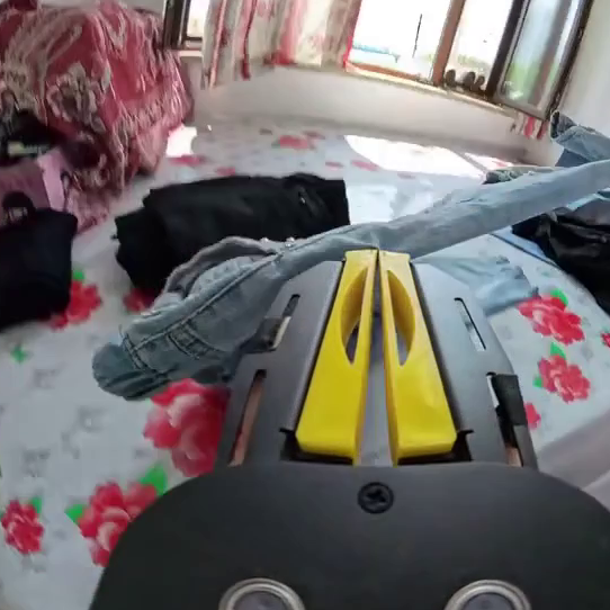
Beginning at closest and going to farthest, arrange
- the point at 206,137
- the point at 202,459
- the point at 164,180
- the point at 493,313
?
1. the point at 202,459
2. the point at 493,313
3. the point at 164,180
4. the point at 206,137

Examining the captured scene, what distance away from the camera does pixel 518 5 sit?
4.386ft

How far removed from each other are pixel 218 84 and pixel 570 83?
261.2 cm

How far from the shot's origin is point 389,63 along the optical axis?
1.72 m

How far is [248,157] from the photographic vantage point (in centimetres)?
128.2

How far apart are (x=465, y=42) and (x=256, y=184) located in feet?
7.65

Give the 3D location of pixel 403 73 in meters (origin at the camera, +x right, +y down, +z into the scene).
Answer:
(0.627, -1.627, 1.768)

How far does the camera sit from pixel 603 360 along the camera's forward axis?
1.977ft

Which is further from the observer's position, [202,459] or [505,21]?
[505,21]

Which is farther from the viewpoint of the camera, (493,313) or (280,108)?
(280,108)

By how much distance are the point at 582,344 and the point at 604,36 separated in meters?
2.48

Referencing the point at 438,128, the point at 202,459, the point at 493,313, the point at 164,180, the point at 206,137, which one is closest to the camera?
the point at 202,459

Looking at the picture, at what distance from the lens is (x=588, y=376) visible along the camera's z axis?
1.875 ft

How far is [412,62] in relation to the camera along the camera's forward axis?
1741 millimetres

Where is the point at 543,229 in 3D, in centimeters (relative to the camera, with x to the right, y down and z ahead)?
(88.3, -26.4, 93.4)

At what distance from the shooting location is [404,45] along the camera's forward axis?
163.4cm

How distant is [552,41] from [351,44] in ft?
5.86

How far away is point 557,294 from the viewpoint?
0.78 m

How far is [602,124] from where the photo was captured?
1.35 metres

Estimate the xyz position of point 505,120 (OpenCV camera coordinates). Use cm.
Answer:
(160.0, -149.5, 193.1)

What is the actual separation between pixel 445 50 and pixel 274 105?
138.5 centimetres

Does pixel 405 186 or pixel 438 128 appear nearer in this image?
pixel 405 186

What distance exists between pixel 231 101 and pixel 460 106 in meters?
1.62
